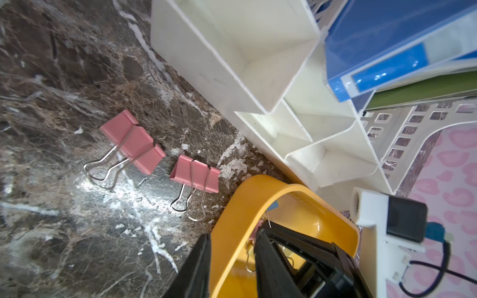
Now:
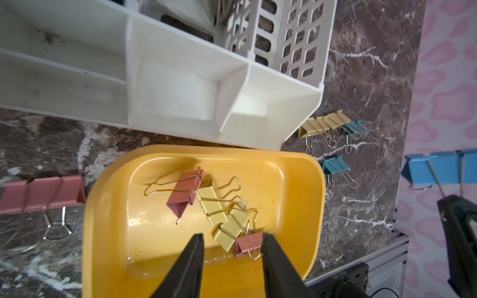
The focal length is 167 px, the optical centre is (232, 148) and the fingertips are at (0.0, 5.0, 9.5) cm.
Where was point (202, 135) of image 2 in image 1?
[308, 183]
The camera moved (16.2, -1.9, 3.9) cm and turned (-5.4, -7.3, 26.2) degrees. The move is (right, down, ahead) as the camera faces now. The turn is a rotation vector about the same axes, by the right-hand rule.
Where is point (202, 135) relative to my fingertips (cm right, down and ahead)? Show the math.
In image 1: (308, 183)
Lens distortion: small
Corrected for the turn = (308, 183) rotated by (5.4, 7.3, -26.2) degrees = (339, 125)
Parallax in x = 339 − 202 = 137 px
Pixels from centre = 339 − 232 = 107 px
Depth = (focal length × move right − pixels from centre × move ahead) ÷ parallax = (167 × 16.2 − 107 × 3.9) ÷ 137 = (2705.4 − 417.3) ÷ 137 = 2288.1 ÷ 137 = 16.7 cm
Right of the camera = (x − centre x) × depth ÷ focal length = (202 − 232) × 16.7 ÷ 167 = -3.0 cm
Down from the camera = (y − centre y) × depth ÷ focal length = (135 − 148) × 16.7 ÷ 167 = -1.3 cm
Offset = (right, down, depth) − fingertips = (-3.0, -1.3, 16.7) − (0.0, 5.0, 9.5) = (-3.0, -6.3, 7.2) cm
If I closed now, would that point be between the fingertips? no
